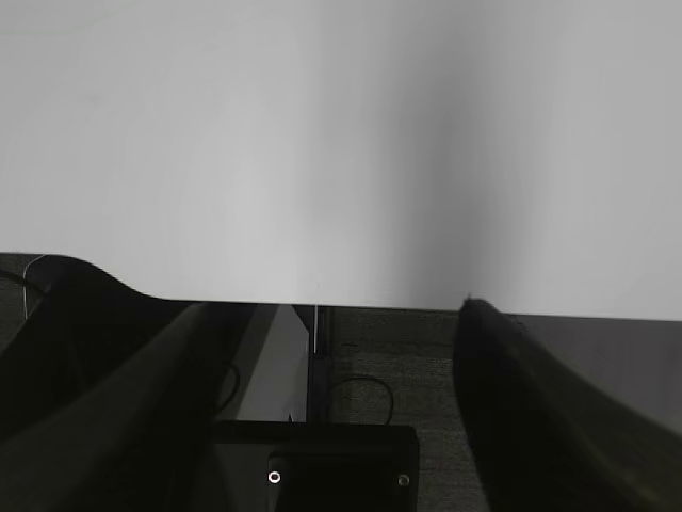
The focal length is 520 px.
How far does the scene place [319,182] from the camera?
291mm

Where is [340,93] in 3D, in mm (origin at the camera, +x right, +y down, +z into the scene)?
(-2, -76, 276)

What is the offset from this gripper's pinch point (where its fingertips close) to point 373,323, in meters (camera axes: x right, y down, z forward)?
(0.068, 0.166, 1.030)

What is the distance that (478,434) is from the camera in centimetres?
10.6

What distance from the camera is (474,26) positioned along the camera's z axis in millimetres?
265

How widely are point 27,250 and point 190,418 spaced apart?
0.272 m

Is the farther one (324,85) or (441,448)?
(441,448)

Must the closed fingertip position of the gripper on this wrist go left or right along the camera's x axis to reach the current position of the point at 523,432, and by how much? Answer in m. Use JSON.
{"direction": "right", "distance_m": 0.030}

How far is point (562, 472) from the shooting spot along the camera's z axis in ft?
0.232

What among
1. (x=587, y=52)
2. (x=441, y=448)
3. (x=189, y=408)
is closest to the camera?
(x=189, y=408)

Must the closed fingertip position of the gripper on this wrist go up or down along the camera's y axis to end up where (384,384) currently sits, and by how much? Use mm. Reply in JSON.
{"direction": "down", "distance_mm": 312}

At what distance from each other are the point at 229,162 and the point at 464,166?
0.130m

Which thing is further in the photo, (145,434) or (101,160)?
(101,160)

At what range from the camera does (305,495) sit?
291 mm

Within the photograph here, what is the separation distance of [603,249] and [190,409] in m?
0.267

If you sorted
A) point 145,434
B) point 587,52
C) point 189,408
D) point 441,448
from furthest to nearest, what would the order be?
point 441,448, point 587,52, point 189,408, point 145,434

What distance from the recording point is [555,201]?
0.292 metres

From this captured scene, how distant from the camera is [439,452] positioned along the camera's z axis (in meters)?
1.237

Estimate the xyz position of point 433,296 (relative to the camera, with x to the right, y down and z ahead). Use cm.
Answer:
(5.2, 3.5, 30.5)

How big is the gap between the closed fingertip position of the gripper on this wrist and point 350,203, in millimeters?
177

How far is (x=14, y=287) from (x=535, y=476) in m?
1.336

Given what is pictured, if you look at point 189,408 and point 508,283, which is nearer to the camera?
point 189,408

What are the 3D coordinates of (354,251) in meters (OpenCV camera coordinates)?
(0.006, 0.008, 0.300)

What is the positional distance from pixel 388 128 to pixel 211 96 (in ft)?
0.320

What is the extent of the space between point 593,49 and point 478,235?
110 mm

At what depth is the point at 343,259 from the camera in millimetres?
302

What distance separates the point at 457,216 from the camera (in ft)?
0.965
